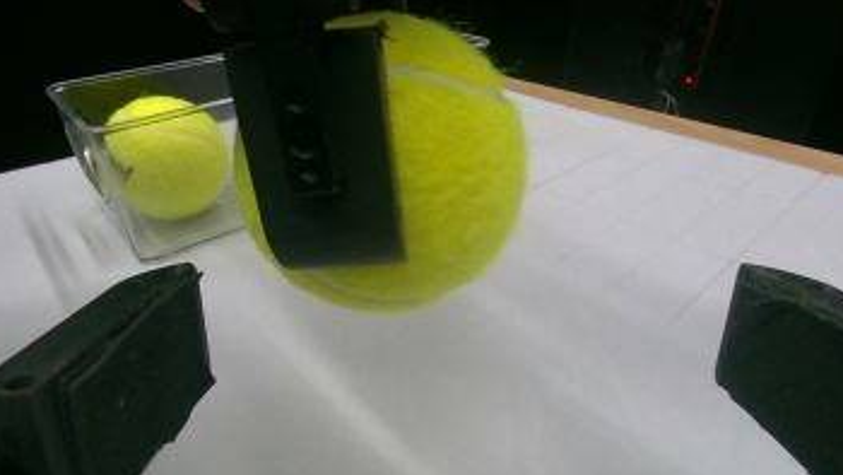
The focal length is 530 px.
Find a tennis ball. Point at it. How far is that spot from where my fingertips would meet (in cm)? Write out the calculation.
Where the fingertips would meet: pixel (459, 298), depth ≈ 11.2 cm
Tennis ball: pixel (169, 153), depth ≈ 24.6 cm
Ahead = object depth - fingertip depth = 24.6 - 11.2 = 13.4 cm
Right of the fingertips ≈ -12.6 cm
Down from the fingertips ≈ -6.0 cm
Total distance = √(ahead² + right² + down²) = √(13.4² + (-12.6)² + (-6.0)²) = 19.3 cm
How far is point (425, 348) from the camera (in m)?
0.21
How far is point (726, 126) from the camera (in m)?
1.59
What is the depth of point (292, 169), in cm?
8.4
